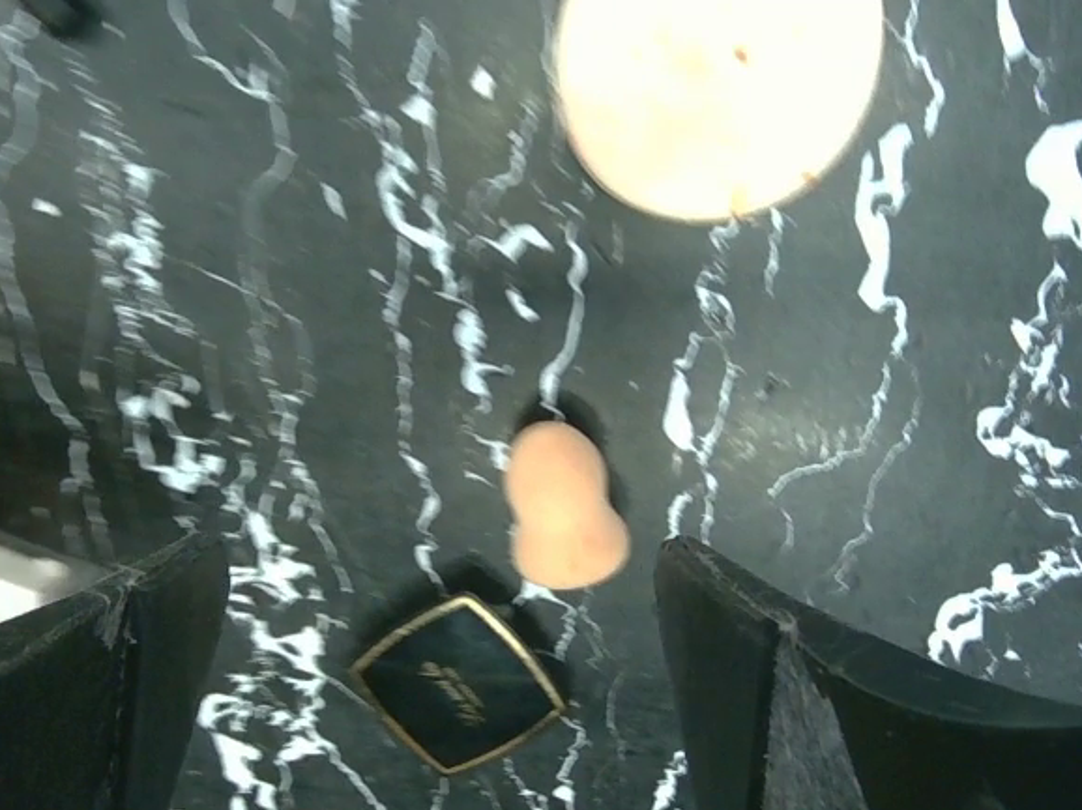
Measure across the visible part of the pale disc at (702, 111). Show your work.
Actual size ~ 8.3 cm
Edges: (560, 111), (865, 111)
Size in pixels = 865 - 560 = 305 px
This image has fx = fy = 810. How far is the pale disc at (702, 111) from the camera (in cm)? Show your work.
Distance = focal length * actual size / size in pixels = 810 * 8.3 / 305 = 22.0 cm
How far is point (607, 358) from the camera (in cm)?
26.8
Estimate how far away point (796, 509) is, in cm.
27.7
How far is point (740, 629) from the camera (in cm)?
10.3
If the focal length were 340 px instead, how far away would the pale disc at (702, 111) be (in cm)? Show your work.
Distance = focal length * actual size / size in pixels = 340 * 8.3 / 305 = 9.3 cm
